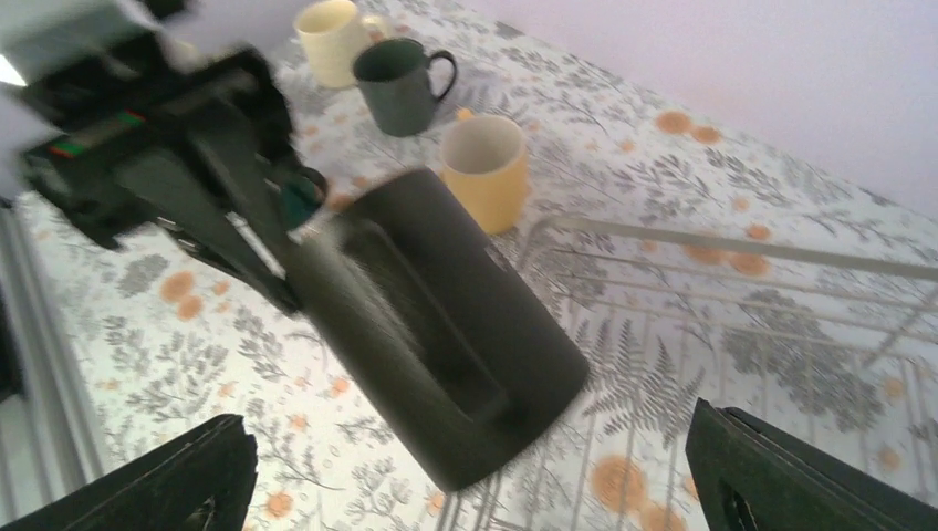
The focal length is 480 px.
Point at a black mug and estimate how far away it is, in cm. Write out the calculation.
Location: (464, 362)
Edge pixels: (344, 209), (528, 444)
Apparent size = √((528 - 344)² + (444 - 209)²) = 298 px
Physical size ≈ 10.5 cm
Distance = focal length × physical size / apparent size = 480 × 10.5 / 298 = 16.9 cm
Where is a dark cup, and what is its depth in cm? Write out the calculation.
Location: (392, 65)
Edge pixels: (389, 39), (431, 122)
Apparent size = √((431 - 389)² + (122 - 39)²) = 93 px
Physical size ≈ 11.1 cm
Distance = focal length × physical size / apparent size = 480 × 11.1 / 93 = 57.3 cm
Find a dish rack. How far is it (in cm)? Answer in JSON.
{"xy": [780, 331], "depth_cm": 40.4}
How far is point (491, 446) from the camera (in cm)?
16.3
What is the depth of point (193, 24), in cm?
74.8
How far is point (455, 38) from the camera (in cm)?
72.8
